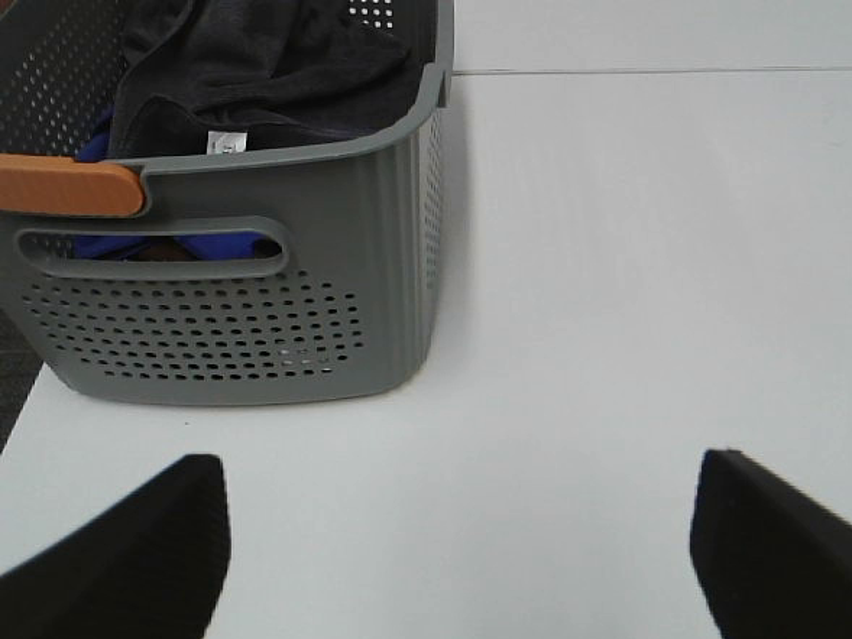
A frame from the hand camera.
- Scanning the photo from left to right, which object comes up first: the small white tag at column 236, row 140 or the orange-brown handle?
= the orange-brown handle
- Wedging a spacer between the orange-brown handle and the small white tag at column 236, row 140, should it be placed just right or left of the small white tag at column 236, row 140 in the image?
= left
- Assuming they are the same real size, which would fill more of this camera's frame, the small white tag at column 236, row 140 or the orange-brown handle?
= the orange-brown handle
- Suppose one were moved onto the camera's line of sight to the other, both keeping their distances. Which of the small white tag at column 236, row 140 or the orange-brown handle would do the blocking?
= the orange-brown handle
